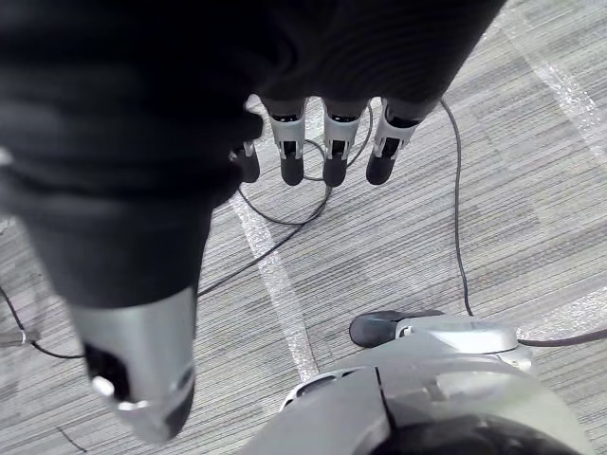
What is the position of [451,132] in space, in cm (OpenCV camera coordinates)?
(34.0, -23.2, 62.4)

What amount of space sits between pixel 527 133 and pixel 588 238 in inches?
9.37

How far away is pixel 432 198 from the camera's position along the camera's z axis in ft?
1.998

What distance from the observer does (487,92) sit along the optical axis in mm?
624

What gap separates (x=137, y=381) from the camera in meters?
0.072

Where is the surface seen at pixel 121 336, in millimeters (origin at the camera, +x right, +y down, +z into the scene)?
(-40, 23, 66)

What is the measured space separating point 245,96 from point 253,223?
2.096 feet

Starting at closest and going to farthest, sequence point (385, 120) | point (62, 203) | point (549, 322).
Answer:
point (62, 203), point (385, 120), point (549, 322)

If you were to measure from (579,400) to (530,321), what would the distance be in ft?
0.506

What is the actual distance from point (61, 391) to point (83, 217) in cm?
94.7

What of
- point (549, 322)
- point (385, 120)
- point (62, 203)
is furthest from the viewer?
point (549, 322)

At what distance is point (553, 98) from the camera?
1.942 ft

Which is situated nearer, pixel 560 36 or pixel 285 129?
pixel 285 129

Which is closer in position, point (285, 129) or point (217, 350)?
point (285, 129)

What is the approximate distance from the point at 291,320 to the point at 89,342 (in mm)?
589

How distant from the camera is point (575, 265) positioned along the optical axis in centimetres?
53.5

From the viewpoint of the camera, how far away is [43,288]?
0.773 metres

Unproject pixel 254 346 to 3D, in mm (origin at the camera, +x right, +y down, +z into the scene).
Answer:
(-93, 243, 643)

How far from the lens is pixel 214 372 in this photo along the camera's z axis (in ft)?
2.147

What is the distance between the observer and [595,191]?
548mm

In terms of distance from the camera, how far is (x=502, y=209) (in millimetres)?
578

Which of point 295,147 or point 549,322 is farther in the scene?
point 549,322

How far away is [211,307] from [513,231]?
2.191ft
